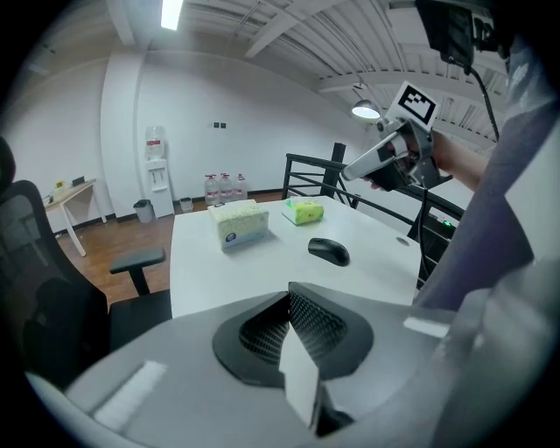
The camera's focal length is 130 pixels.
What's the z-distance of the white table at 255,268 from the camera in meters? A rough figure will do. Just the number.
0.3

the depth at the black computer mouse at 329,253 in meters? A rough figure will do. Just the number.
0.3

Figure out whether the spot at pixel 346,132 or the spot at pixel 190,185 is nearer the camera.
spot at pixel 190,185

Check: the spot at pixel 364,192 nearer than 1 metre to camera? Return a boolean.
False

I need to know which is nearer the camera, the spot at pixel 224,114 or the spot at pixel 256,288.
spot at pixel 256,288

